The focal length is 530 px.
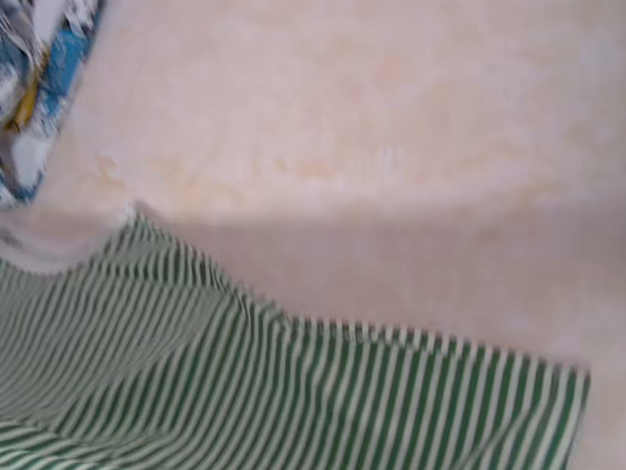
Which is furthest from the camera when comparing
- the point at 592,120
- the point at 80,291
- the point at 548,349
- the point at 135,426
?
the point at 80,291

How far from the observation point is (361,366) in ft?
1.138

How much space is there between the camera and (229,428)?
360 mm

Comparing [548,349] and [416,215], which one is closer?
[548,349]

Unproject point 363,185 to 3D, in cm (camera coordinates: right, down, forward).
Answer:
(3.9, -3.2, 40.0)

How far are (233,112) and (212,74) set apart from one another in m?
0.046

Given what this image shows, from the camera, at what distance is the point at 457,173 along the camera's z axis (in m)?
0.375

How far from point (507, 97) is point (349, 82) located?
0.124 meters

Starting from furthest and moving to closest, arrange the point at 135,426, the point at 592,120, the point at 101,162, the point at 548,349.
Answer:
the point at 101,162 → the point at 135,426 → the point at 592,120 → the point at 548,349

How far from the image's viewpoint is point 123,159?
499mm

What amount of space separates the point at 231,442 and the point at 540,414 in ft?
0.662

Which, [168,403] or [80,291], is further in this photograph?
[80,291]

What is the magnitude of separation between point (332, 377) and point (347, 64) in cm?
23.6

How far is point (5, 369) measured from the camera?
45.7 cm

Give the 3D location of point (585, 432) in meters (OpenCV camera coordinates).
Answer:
(0.159, 0.108, 0.289)

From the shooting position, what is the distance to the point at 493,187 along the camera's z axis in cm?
36.2

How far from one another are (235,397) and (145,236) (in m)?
0.159

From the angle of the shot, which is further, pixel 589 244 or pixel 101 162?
pixel 101 162

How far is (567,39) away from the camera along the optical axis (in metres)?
0.380

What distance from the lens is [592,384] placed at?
0.296 metres

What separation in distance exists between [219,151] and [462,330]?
9.71 inches

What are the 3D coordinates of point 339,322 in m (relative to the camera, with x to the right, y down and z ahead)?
(0.020, 0.058, 0.366)

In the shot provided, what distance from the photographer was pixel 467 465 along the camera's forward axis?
29.9 cm
